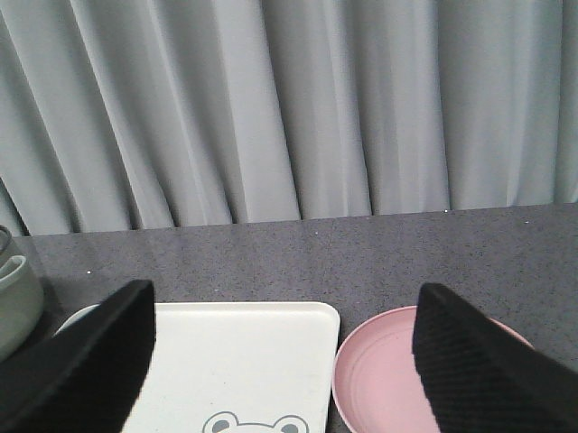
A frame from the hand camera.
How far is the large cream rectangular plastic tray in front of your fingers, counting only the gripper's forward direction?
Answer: roughly 31.0 cm
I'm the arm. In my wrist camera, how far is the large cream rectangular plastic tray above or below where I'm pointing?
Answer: down by 28.1 cm
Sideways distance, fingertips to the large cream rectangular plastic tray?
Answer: left by 3.6 cm
